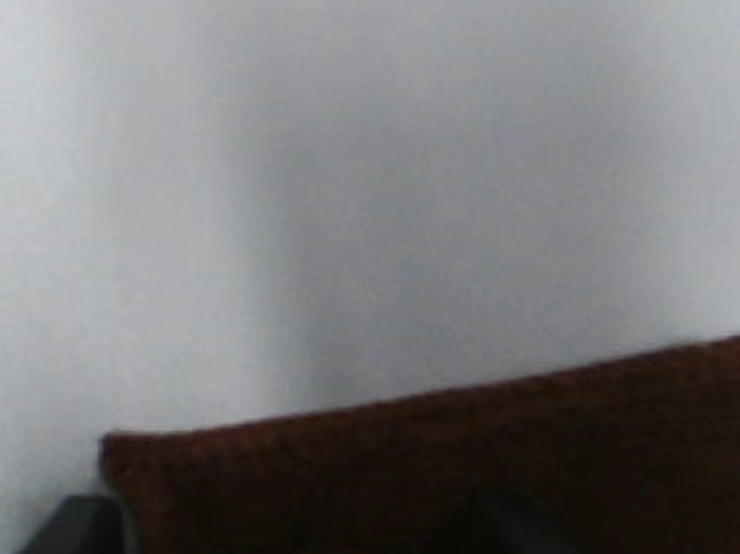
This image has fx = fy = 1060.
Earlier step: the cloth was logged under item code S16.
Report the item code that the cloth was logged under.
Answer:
The cloth was logged under item code S16.
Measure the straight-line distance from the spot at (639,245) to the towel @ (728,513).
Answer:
About 34 mm
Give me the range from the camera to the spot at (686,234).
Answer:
About 137 mm
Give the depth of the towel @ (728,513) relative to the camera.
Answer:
About 130 mm
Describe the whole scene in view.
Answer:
A dark reddish-brown piece of fabric with a visible edge and corner lies across the lower part of the view. Behind it is a plain, pale grey-white surface with soft shadows. Dark, blurry shapes show at the bottom edge, and they may be parts of the gripper.
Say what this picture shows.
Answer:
It shows a close view of a dark brown cloth against a plain whitish surface.
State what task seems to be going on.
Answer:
It looks like a piece of cloth is being handled, though the exact task isn't clear.
